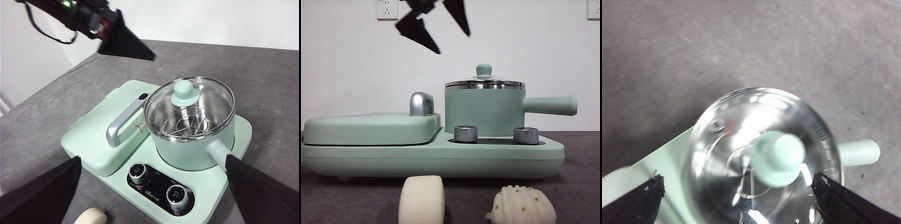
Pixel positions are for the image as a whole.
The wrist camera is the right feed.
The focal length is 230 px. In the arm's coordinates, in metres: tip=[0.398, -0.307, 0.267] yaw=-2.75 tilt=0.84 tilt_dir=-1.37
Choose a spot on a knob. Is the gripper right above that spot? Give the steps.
Knob: pixel (777, 157)
Spot straight below the gripper: (717, 206)
Error right in the image ≈ 0.041 m
Error up in the image ≈ 0.032 m
Image right, in the arm's axes = (cos(yaw), sin(yaw)) = (cos(-2.75), sin(-2.75)) = (-0.924, -0.382)
Image up, in the arm's axes = (-sin(yaw), cos(yaw)) = (0.382, -0.924)
Move = error right × image right + error up × image up = 0.041 × (-0.924, -0.382) + 0.032 × (0.382, -0.924) = (-0.026, -0.045) m
New position = tip + move = (0.398, -0.307) + (-0.026, -0.045) = (0.372, -0.352) m
Distance to move = √((-0.026)² + (-0.045)²) = 0.052 m
Lined up (within 0.02 m)? 0.052 ≥ 0.02, so no
